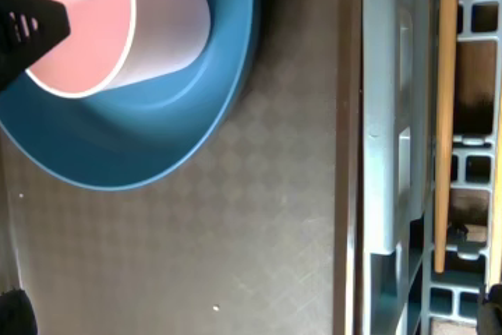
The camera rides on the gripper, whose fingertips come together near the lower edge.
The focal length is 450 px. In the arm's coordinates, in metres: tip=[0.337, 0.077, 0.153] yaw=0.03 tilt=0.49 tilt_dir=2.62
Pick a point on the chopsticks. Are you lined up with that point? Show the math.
Chopsticks: pixel (445, 122)
Going straight down, the gripper lands at: (376, 178)
Offset right in the picture ~ 0.032 m
Offset up in the picture ~ 0.033 m
Picture right, in the arm's axes = (cos(yaw), sin(yaw)) = (cos(0.03), sin(0.03)) = (1.000, 0.030)
Picture up, in the arm's axes = (-sin(yaw), cos(yaw)) = (-0.030, 1.000)
Move = offset right * picture right + offset up * picture up = 0.032 * (1.000, 0.030) + 0.033 * (-0.030, 1.000) = (0.031, 0.034) m
New position = tip + move = (0.337, 0.077) + (0.031, 0.034) = (0.368, 0.111) m
Length of the move = sqrt(0.031**2 + 0.034**2) = 0.046 m
Lined up (within 0.02 m)? 0.046 >= 0.02, so no
